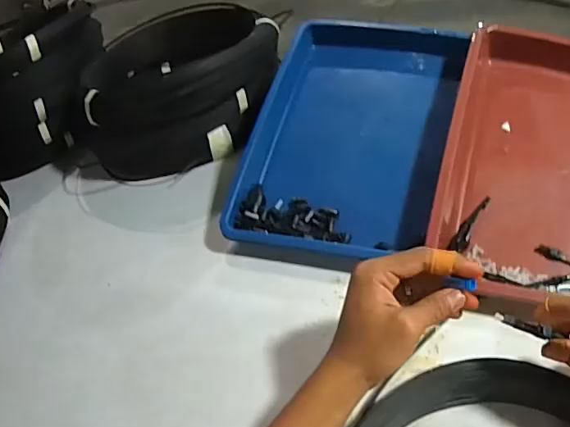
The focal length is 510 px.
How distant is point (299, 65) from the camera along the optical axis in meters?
0.64

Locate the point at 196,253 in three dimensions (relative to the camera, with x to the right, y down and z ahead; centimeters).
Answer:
(-10.1, 4.1, 56.8)

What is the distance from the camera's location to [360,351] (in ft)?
1.09

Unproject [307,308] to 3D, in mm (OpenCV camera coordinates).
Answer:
(21, 92, 489)

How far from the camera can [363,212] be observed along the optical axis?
54.3 centimetres

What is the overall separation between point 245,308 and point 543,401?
0.29 metres

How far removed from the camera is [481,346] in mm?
424

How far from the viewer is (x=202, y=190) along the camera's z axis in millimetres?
650

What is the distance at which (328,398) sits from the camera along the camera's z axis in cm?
33.4

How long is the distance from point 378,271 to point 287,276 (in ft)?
0.62

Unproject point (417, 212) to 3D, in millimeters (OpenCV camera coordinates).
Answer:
(142, -2, 532)

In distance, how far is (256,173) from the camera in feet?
1.93

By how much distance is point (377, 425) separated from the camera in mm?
346

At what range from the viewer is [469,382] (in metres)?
0.36
